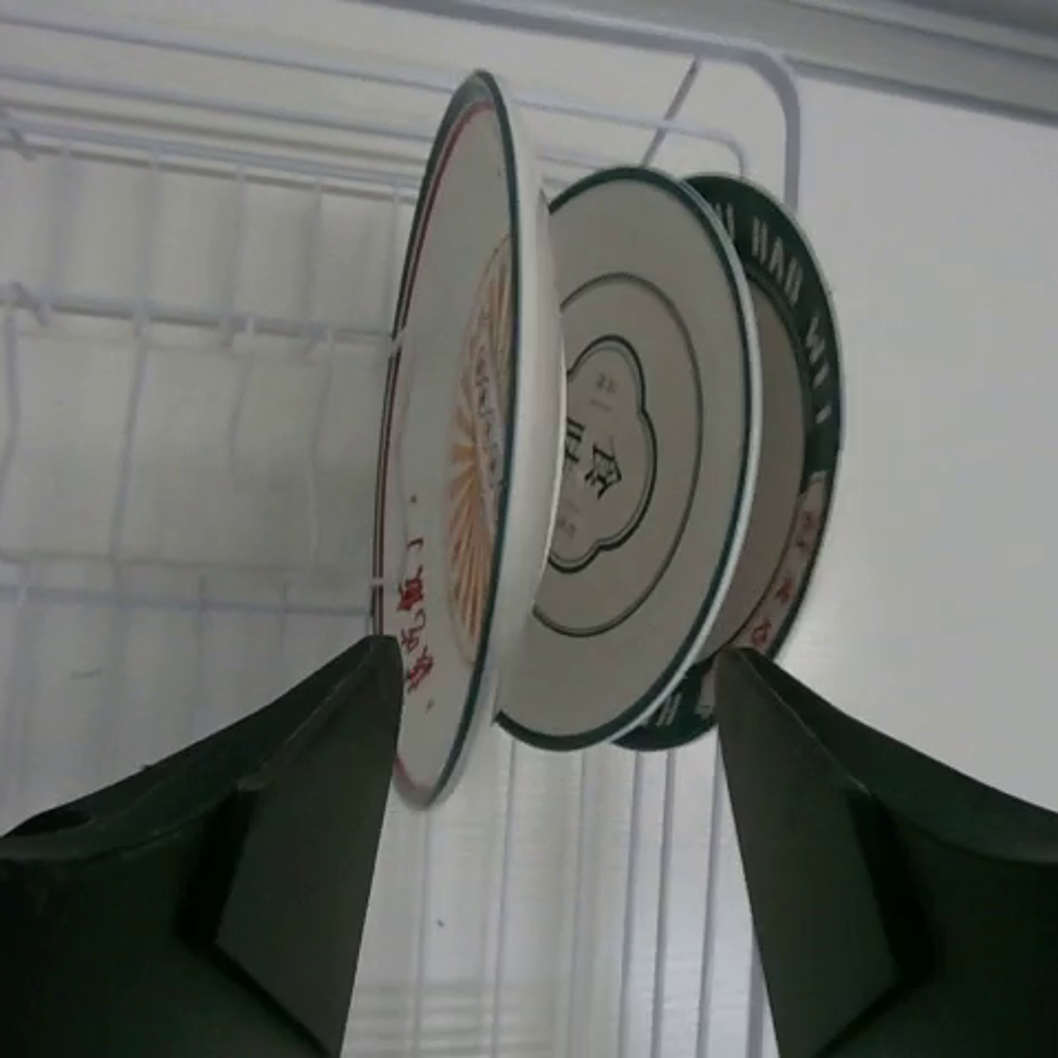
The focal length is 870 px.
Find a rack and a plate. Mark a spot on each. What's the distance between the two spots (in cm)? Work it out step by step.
Rack: pixel (126, 230), depth ≈ 34.3 cm
Plate: pixel (655, 309), depth ≈ 24.1 cm
Difference in the image plane ≈ 20.9 cm
Depth difference = 34.3 - 24.1 = 10.2 cm
Distance = √(difference in the image plane² + depth difference²) = √(20.9² + 10.2²) = 23.3 cm
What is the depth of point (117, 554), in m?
0.334
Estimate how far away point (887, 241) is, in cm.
41.4
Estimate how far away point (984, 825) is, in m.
0.074
